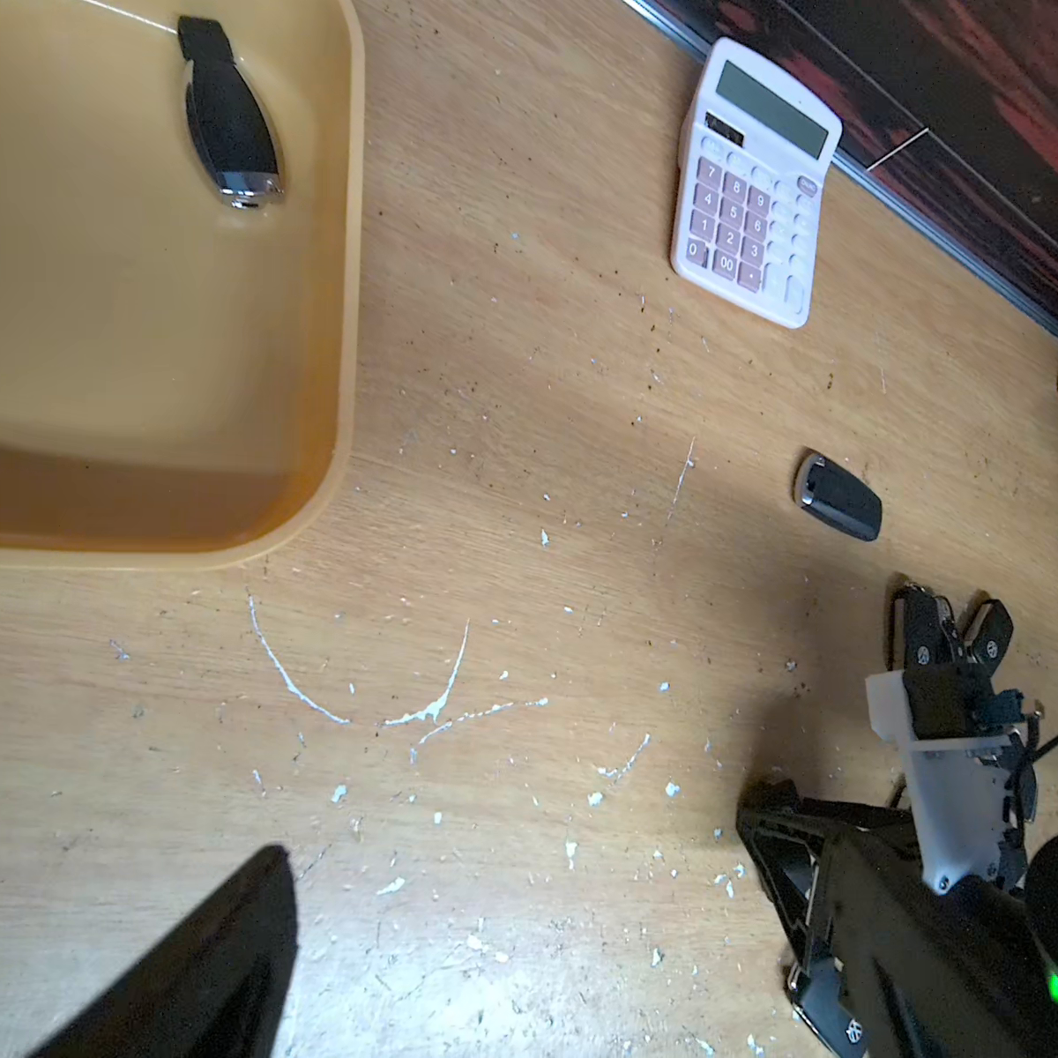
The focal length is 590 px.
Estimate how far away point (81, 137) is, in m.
0.246
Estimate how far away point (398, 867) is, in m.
0.269
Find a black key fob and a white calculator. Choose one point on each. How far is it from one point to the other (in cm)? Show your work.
Black key fob: at (833, 494), depth ≈ 41.7 cm
White calculator: at (763, 130), depth ≈ 41.5 cm
Gap in the image plane ≈ 24.4 cm
Depth gap = 41.7 − 41.5 = 0.2 cm
Distance = √(gap in the image plane² + depth gap²) = √(24.4² + 0.2²) = 24.4 cm
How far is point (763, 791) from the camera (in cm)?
36.9
